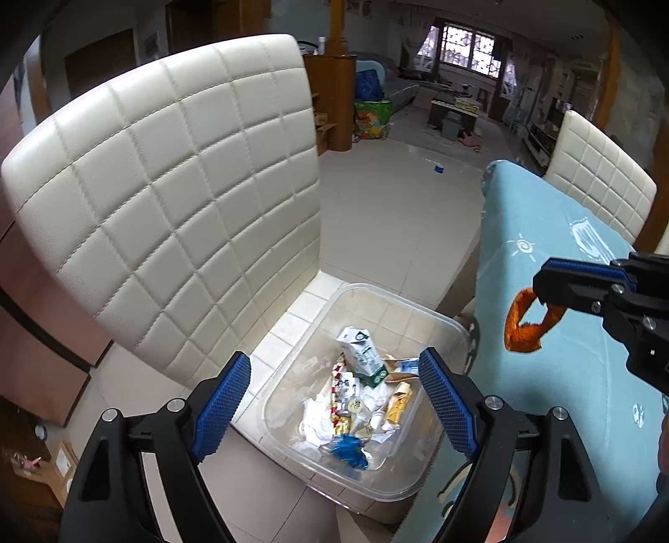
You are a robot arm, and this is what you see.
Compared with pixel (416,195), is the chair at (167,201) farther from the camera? no
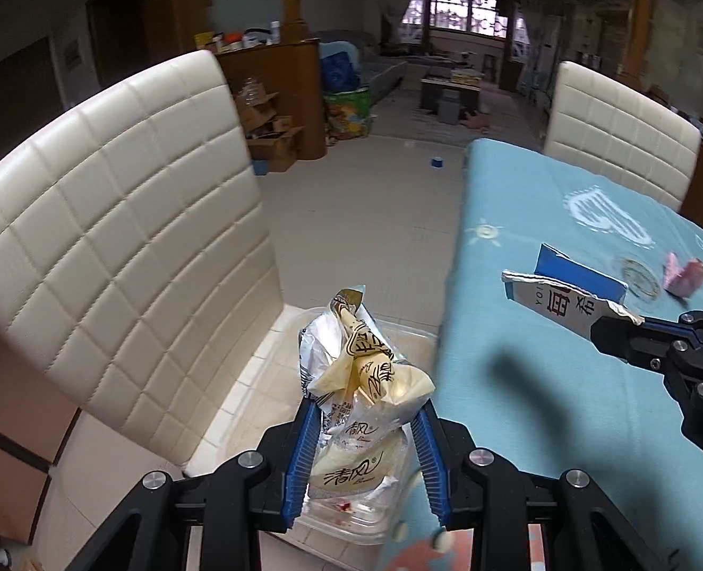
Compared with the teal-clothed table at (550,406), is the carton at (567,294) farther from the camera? no
